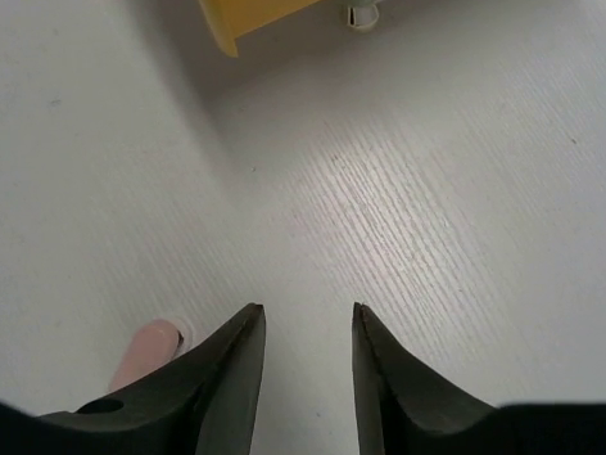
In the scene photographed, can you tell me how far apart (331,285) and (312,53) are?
0.506ft

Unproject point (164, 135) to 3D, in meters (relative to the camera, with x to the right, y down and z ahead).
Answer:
(-0.090, -0.059, 0.337)

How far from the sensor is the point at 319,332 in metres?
0.316

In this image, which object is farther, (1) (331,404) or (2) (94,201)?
(2) (94,201)

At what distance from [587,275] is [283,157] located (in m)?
0.212

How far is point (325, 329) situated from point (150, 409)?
248 mm

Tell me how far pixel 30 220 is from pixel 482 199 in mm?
293

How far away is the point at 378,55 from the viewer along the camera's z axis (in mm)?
339

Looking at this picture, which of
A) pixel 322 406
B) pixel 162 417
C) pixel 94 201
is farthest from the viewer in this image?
pixel 94 201

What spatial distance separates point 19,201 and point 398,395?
0.326 metres

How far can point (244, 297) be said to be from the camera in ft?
1.053

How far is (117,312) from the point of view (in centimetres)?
32.3

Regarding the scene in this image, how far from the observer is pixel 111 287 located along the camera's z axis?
32.5 centimetres

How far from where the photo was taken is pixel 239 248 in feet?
1.067

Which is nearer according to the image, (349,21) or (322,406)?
(322,406)

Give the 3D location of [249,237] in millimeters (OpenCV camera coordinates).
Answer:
(-34, 7, 326)

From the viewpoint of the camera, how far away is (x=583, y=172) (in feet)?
1.059

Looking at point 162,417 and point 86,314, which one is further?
point 86,314

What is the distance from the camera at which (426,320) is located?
0.314 m

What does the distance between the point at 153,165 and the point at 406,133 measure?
16.6cm

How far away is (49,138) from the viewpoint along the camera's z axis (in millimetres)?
340

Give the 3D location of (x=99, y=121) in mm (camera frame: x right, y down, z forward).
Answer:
(-133, -69, 340)

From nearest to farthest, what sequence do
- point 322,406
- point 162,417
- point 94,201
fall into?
point 162,417 < point 322,406 < point 94,201
